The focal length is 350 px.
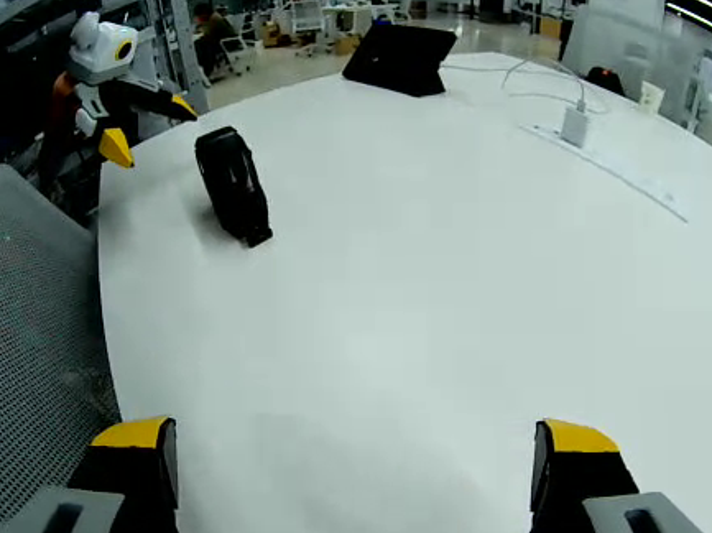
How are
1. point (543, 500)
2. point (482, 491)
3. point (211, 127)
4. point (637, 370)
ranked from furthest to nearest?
point (211, 127) > point (637, 370) > point (482, 491) > point (543, 500)

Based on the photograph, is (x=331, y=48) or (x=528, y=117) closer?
(x=528, y=117)

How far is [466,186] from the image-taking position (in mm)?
328

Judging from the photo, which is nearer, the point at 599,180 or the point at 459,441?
the point at 459,441

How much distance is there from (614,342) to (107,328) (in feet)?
1.260

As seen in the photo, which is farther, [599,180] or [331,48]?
[331,48]

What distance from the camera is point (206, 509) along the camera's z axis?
0.456 ft

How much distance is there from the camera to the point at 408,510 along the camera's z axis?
0.462 feet

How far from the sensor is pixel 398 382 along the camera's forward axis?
0.194m

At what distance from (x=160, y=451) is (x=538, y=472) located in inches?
4.51

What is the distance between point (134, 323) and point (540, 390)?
287mm

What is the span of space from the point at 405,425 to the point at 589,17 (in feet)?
4.210

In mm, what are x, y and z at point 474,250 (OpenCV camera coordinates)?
(94, -12, 267)

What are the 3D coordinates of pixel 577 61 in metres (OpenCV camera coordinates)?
(0.736, -0.665, 0.827)

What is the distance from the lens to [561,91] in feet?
1.955

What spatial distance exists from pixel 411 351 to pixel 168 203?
1.037 ft

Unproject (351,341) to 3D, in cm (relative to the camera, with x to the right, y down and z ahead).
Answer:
(-0.3, 4.7, 21.4)

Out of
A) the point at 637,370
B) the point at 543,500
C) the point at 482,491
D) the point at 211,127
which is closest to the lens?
the point at 543,500

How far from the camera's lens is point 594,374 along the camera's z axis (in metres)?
0.183

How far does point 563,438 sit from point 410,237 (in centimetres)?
21.0

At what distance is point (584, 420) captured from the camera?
162 millimetres

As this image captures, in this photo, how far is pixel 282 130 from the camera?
1.495 ft

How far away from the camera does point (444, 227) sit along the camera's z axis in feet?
0.938
